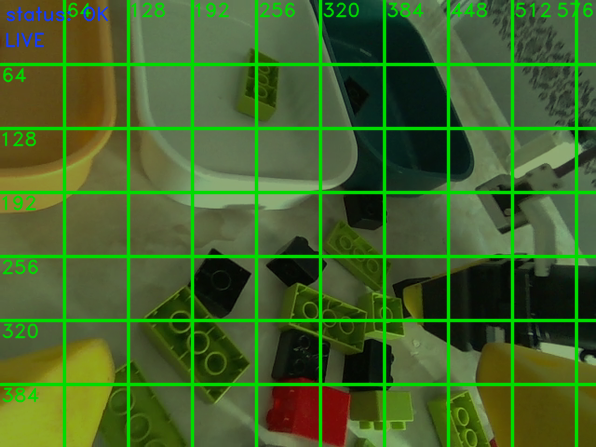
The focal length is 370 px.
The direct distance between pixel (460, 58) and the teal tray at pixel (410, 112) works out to 12.1 in.
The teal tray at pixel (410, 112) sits 17.5 in from the camera.
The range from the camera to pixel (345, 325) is 11.0 in.
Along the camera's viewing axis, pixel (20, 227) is 8.4 in out.
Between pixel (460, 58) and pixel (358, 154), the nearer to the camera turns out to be pixel (358, 154).
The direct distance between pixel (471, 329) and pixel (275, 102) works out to 9.5 in.
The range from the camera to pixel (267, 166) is 12.7 in.
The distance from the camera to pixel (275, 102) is 12.8 in.
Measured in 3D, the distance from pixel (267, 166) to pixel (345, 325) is 5.8 in.
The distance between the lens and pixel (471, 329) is 10.1 in.
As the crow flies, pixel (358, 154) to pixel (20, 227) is 9.7 in.
